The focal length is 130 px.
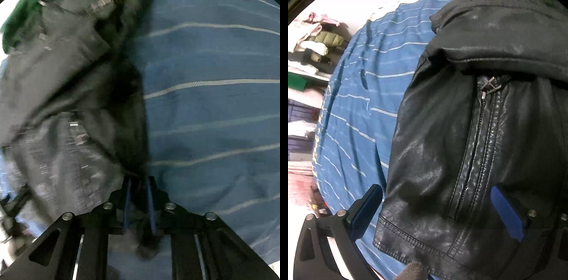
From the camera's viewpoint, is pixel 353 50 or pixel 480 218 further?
pixel 353 50

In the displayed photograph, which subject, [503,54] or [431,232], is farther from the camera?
[431,232]

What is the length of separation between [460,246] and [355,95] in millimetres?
342

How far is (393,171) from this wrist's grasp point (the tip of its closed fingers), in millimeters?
45

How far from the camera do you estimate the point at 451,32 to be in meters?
0.102

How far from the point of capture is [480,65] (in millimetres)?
98

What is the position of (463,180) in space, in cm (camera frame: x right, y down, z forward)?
(3.1, 3.6, 11.0)

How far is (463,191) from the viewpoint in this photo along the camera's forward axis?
0.355 feet

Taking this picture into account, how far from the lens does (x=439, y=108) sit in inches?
4.86

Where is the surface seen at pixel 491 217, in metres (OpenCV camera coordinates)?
(0.055, 0.068, 0.092)

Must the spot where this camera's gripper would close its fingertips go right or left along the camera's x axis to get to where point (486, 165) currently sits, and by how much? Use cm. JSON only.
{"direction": "right", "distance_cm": 4.2}

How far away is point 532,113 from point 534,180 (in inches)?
2.29

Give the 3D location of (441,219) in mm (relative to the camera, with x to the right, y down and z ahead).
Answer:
(12, 75, 108)

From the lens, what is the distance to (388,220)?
12.1 cm

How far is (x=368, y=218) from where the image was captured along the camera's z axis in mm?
76

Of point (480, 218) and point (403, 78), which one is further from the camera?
point (403, 78)

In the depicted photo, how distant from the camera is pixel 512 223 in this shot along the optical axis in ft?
0.184

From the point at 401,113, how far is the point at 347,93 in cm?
28.0

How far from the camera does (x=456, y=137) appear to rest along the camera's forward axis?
0.381 feet

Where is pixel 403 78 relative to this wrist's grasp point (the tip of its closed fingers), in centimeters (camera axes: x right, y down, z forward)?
(-4.4, -13.1, 5.1)

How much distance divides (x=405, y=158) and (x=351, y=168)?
205 mm

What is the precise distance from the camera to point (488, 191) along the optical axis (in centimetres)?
10.0

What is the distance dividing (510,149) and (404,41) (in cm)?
24.5

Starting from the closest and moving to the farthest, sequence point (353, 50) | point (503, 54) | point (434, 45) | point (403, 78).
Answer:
1. point (503, 54)
2. point (434, 45)
3. point (403, 78)
4. point (353, 50)

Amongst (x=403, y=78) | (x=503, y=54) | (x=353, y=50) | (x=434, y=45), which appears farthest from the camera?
(x=353, y=50)

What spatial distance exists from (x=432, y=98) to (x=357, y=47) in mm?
489

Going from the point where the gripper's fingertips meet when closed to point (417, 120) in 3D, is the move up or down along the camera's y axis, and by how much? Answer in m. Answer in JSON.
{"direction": "up", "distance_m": 0.060}
